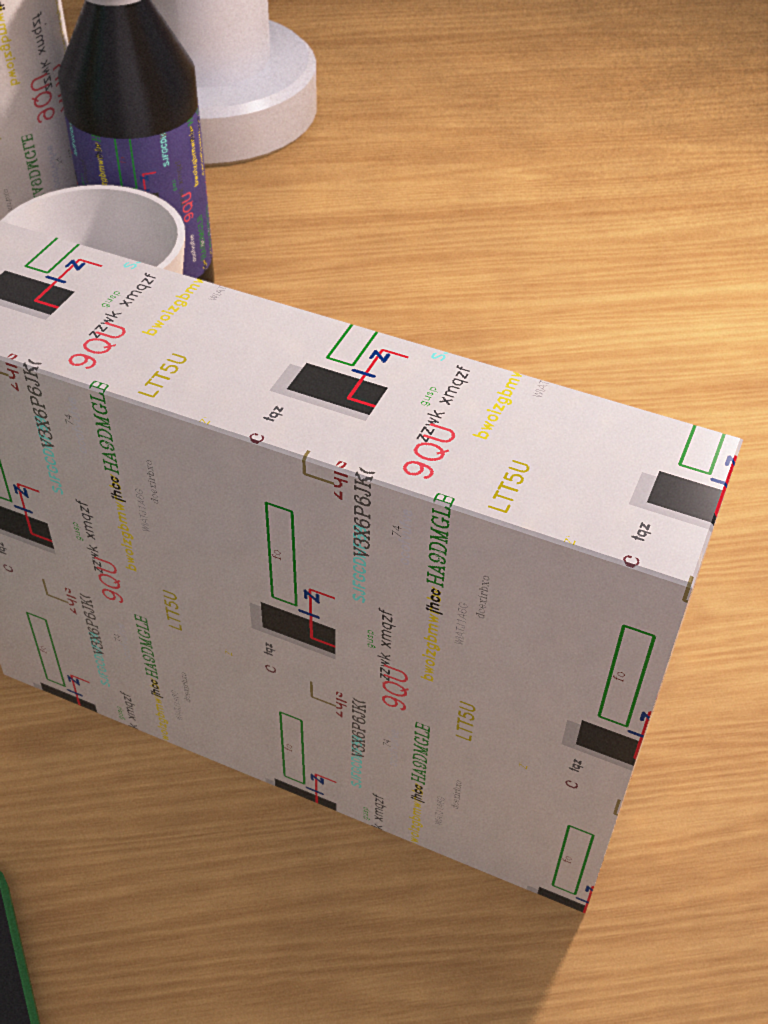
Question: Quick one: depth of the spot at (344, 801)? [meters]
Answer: 0.393 metres

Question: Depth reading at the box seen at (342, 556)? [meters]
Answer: 0.306 metres

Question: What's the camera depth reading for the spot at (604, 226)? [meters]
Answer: 0.645 metres

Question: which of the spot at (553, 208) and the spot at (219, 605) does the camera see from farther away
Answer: The spot at (553, 208)

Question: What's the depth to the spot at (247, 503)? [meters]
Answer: 0.307 metres

